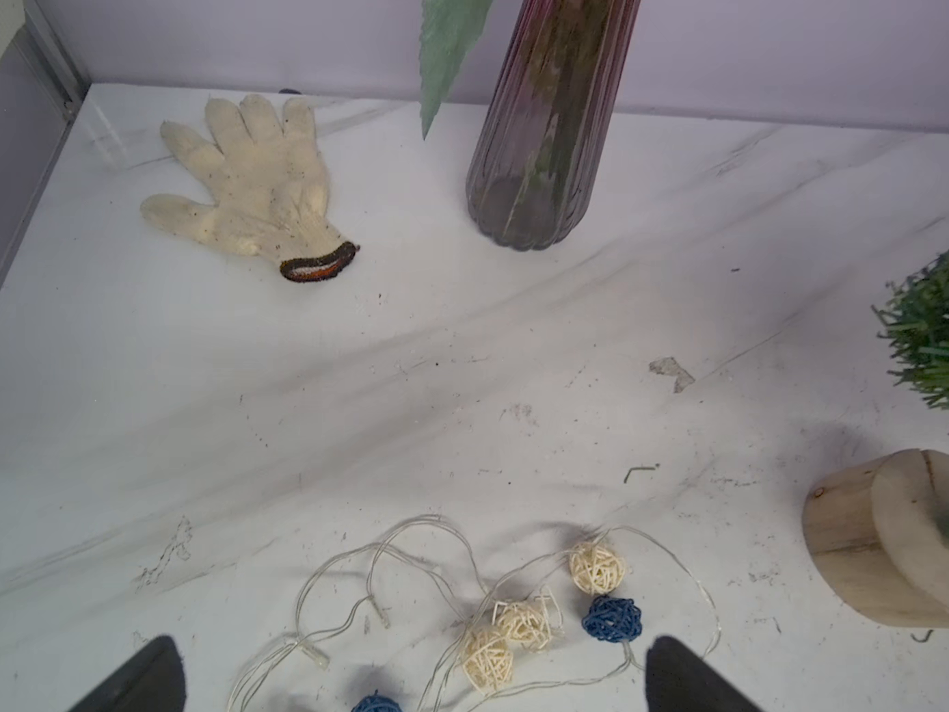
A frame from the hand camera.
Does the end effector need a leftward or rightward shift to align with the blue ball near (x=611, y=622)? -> Right
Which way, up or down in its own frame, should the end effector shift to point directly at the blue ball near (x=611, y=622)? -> Down
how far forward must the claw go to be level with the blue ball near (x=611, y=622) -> Approx. 12.2 cm
